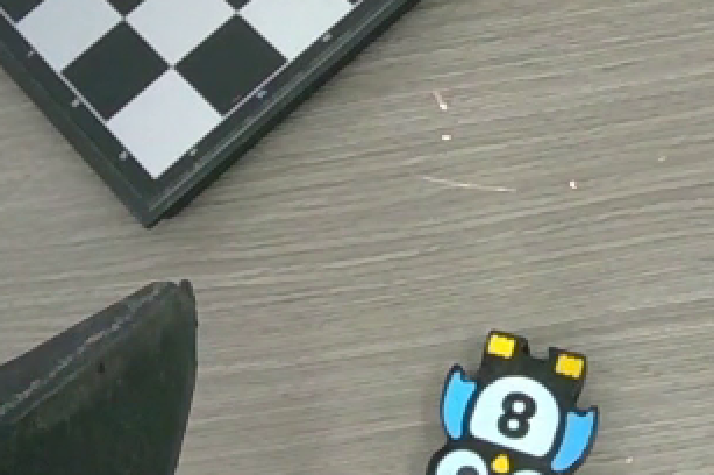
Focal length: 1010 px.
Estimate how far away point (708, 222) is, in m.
0.38
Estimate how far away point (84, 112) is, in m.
0.41
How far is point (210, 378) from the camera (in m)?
0.38
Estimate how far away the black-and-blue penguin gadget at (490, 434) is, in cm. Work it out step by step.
True span ≈ 4.9 cm
Endpoints: (441, 420), (581, 462)
Span in pixels = sqrt((581 - 441)^2 + (462 - 420)^2) = 146 px
Depth = focal length * true span / span in pixels = 1010 * 4.9 / 146 = 33.9 cm
